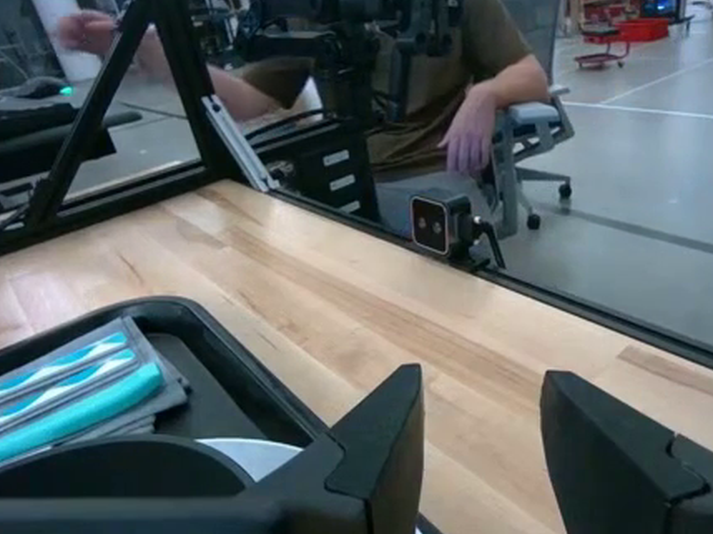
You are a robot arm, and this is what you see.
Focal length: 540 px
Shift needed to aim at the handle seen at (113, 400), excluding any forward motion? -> Left: 18.8cm, down: 10.1cm
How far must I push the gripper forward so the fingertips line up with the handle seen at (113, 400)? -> 16.2cm
